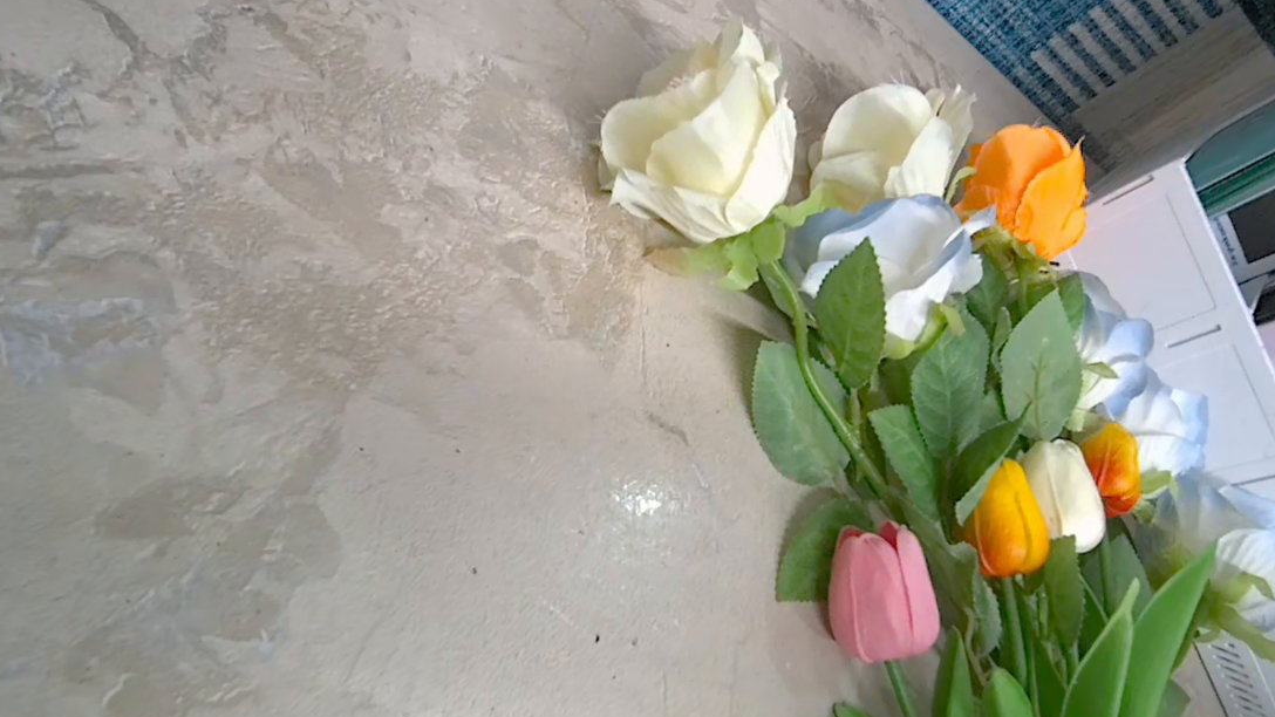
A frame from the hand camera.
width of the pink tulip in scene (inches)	1.3
